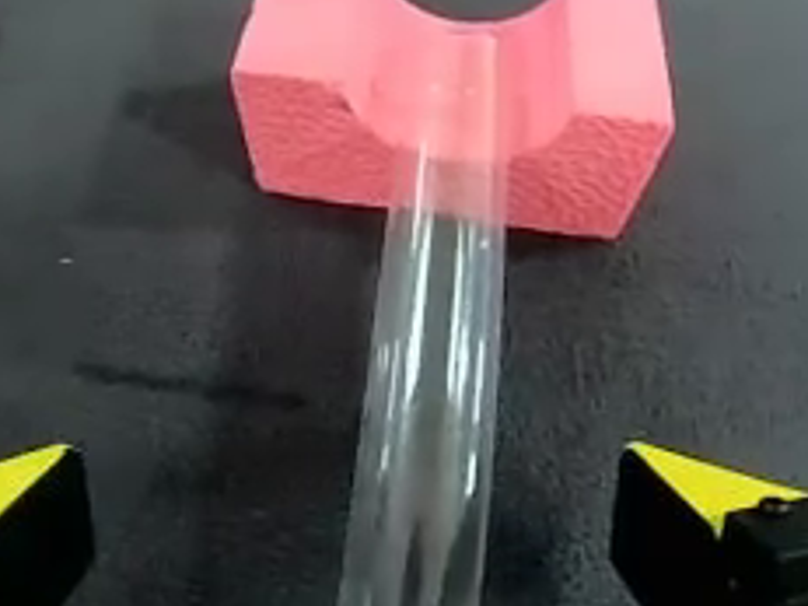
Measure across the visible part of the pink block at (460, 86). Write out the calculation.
True span ≈ 8.1 cm
Edges: (238, 55), (674, 116)
Apparent span = √((674 - 238)² + (116 - 55)²) = 440 px
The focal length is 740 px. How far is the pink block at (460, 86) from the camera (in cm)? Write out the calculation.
Distance from the camera = focal length × true span / apparent span = 740 × 8.1 / 440 = 13.6 cm
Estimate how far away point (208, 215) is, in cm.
15.8
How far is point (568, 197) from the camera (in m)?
0.143
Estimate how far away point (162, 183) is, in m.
0.163
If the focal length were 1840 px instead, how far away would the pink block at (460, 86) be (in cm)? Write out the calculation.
Distance from the camera = focal length × true span / apparent span = 1840 × 8.1 / 440 = 33.9 cm
